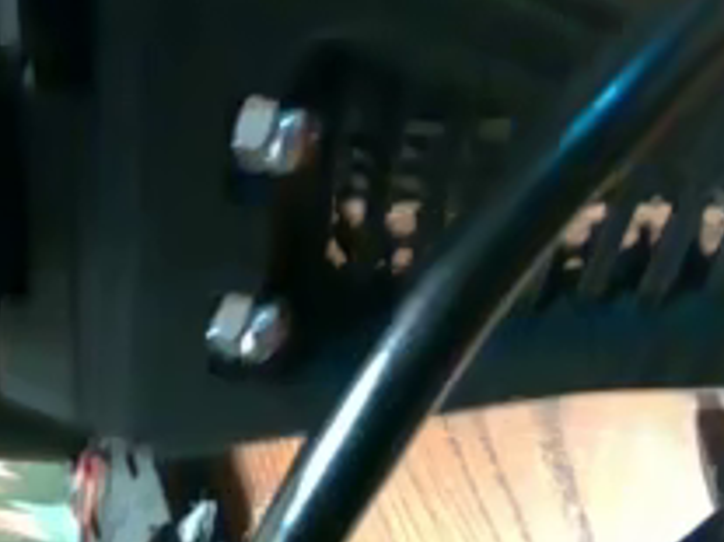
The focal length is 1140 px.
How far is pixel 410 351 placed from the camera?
0.252ft

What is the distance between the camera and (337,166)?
3.65 inches

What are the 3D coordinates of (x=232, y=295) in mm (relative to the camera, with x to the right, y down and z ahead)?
(-12, 2, 100)

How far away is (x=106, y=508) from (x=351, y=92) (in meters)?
0.404

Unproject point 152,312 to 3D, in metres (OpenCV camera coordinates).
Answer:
(-0.019, 0.004, 0.099)

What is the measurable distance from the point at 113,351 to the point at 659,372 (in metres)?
0.050

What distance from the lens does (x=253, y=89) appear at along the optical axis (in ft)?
0.273

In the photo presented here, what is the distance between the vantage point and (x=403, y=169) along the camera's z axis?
0.308 feet

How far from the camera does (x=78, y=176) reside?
3.56 inches

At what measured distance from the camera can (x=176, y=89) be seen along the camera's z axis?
0.083m

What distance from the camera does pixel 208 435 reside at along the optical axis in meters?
0.111

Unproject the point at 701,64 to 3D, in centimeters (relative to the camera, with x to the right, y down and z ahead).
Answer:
(2.2, -1.4, 7.9)

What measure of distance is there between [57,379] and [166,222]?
0.027m

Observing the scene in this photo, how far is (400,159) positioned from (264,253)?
15mm

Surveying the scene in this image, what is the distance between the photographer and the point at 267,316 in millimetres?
103

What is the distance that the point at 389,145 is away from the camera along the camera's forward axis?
91 millimetres

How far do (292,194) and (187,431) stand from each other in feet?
0.098

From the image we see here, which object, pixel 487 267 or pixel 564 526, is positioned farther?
pixel 564 526

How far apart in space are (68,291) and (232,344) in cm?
1.6
